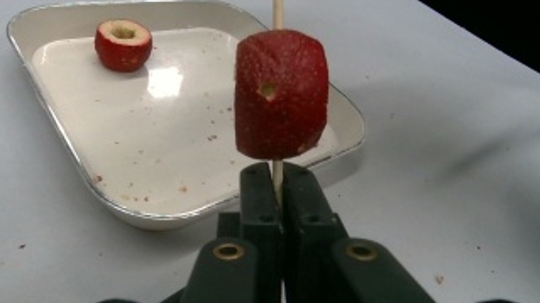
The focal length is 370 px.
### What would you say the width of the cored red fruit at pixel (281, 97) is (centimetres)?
2.0 cm.

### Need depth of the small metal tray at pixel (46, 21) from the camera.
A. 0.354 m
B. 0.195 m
B

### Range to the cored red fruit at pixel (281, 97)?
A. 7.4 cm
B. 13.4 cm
A

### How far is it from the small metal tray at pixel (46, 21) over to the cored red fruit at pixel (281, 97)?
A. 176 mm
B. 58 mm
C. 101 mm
A

